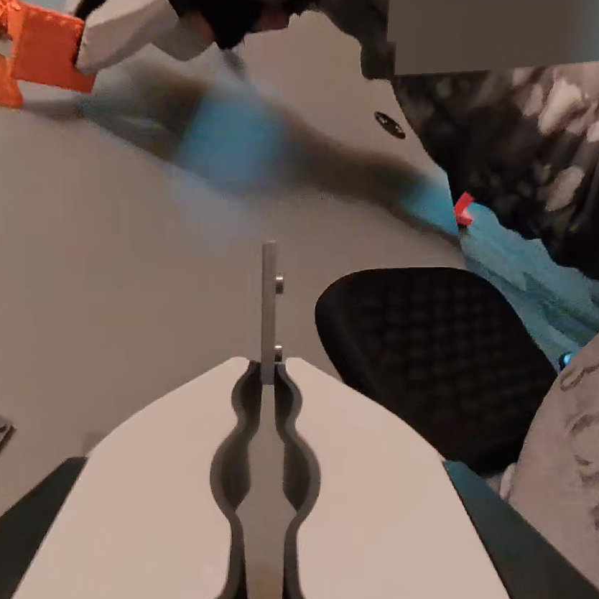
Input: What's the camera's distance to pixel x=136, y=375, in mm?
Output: 218 millimetres.
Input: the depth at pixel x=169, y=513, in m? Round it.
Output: 0.08 metres.
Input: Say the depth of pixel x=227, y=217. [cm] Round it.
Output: 32 centimetres.
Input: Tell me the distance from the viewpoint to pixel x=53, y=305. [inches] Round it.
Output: 9 inches.
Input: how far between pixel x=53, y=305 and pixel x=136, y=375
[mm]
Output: 41 millimetres.
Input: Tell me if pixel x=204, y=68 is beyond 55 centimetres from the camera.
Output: Nope.
